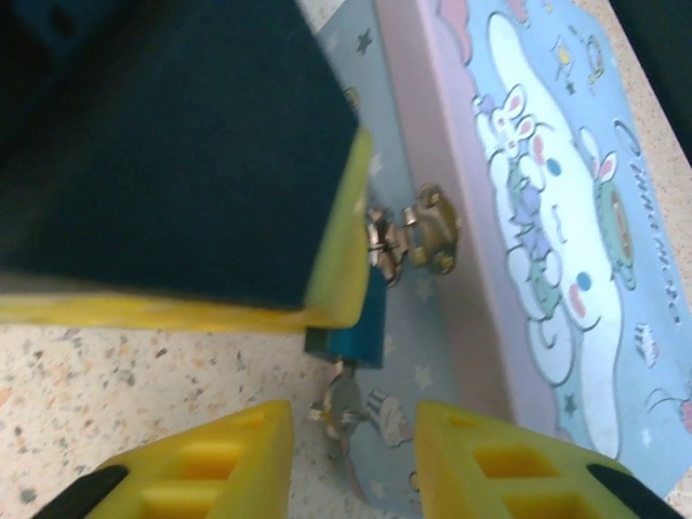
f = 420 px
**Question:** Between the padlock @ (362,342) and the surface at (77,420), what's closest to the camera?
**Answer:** the padlock @ (362,342)

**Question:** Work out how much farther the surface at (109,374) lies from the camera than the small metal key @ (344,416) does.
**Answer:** about 1.1 inches

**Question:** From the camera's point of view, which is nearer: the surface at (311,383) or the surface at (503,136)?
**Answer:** the surface at (503,136)

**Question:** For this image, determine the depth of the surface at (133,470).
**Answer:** about 2.5 inches

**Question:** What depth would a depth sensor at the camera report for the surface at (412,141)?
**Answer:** about 4.4 inches

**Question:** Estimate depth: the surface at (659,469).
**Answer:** about 5.0 inches

